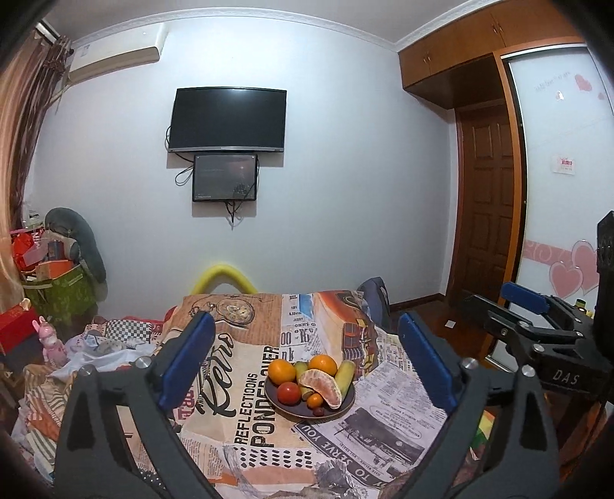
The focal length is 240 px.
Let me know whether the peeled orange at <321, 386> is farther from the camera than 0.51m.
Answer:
nope
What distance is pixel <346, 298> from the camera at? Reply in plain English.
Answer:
Close to 0.86m.
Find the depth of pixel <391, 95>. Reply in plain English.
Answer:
Its depth is about 1.61m.
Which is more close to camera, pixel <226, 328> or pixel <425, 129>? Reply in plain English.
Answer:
I'd say pixel <226, 328>.
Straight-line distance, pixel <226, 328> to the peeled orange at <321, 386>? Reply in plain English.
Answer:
They're about 0.34m apart.
